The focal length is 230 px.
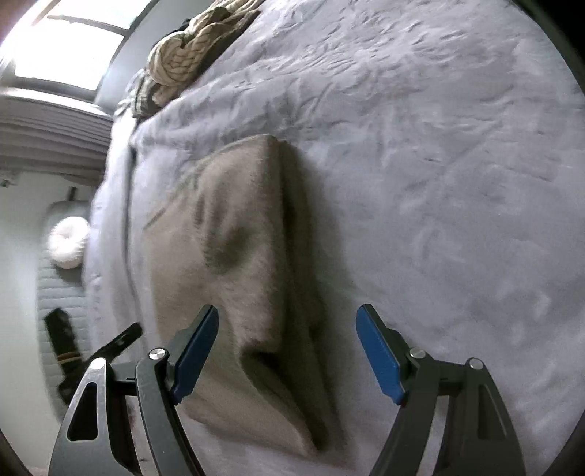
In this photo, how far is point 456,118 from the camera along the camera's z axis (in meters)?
0.084

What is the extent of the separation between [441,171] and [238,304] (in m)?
0.142

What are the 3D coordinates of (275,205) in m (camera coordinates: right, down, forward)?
(-0.008, -0.027, 0.136)

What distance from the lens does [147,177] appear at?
15.60 inches

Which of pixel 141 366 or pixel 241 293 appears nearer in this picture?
pixel 141 366

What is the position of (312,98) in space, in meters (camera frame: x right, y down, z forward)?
(0.020, -0.120, 0.150)

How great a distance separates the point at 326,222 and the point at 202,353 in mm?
104

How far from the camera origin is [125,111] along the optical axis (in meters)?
0.744

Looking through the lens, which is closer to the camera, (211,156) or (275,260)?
(275,260)

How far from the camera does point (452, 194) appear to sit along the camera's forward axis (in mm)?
90

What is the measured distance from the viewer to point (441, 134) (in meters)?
0.092

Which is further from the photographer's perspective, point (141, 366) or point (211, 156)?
point (211, 156)

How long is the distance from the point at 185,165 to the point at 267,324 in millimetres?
255

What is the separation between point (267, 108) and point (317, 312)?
179 millimetres

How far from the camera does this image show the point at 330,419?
4.48 inches

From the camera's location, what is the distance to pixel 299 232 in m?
0.147

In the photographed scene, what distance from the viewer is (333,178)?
0.141 meters

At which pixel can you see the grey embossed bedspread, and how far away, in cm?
(439, 183), 9.5 cm

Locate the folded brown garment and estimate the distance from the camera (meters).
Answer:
[233,256], 0.143 meters
